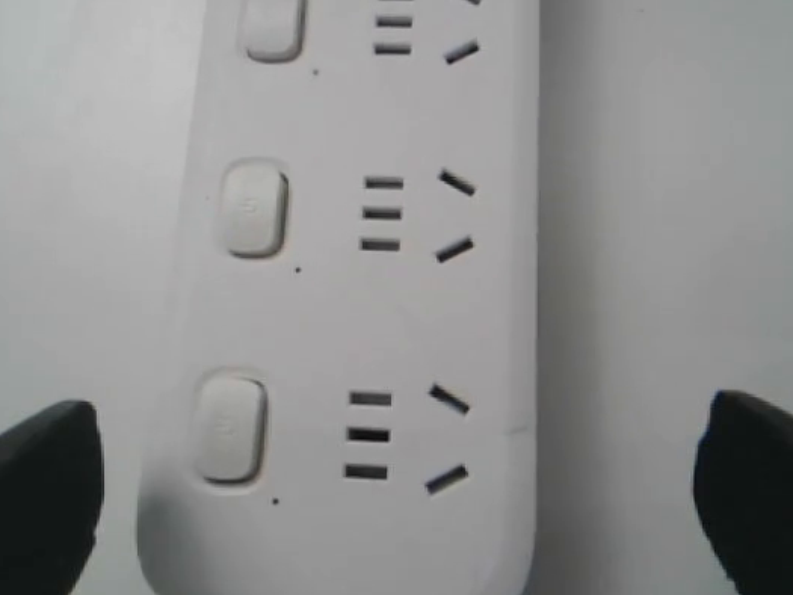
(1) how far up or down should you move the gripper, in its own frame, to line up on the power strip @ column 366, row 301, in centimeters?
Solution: up 2.5 centimeters
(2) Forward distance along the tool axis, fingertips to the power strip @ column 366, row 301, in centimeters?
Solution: 1.4 centimeters
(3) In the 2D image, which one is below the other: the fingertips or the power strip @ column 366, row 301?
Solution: the fingertips
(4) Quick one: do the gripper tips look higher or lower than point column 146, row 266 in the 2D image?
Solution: lower
